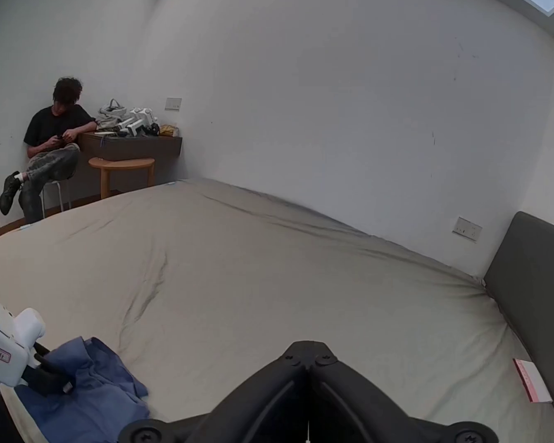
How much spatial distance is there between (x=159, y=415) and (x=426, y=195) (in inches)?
55.37

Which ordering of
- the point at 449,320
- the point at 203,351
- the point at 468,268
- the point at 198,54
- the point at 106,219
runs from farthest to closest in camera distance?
the point at 198,54
the point at 468,268
the point at 106,219
the point at 449,320
the point at 203,351

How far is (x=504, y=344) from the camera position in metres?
0.500

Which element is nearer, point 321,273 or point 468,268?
point 321,273

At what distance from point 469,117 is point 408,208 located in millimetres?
654

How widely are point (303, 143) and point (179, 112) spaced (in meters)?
1.035

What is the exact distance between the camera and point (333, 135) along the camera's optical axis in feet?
4.081

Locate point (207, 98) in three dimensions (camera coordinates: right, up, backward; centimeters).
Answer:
(-51.2, 87.2, -149.8)

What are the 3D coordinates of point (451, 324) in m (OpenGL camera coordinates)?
(0.605, -0.356, -0.607)

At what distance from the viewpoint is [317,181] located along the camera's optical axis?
1.346 metres

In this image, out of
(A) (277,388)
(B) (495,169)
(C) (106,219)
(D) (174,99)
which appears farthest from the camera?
(D) (174,99)

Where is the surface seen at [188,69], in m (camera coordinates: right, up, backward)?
(-0.710, 1.168, -1.501)

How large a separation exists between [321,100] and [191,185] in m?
0.917

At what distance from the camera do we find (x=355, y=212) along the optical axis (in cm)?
130.1

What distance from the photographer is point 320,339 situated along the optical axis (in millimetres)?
496

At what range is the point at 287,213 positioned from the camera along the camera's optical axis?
1.271 meters

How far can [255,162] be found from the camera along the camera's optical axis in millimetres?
1471

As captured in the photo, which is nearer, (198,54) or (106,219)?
(106,219)

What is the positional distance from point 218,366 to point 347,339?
0.317 meters

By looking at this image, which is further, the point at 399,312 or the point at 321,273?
the point at 321,273

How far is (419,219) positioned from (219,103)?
1.469 m

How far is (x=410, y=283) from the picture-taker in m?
0.841

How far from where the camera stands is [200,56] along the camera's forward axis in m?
1.437
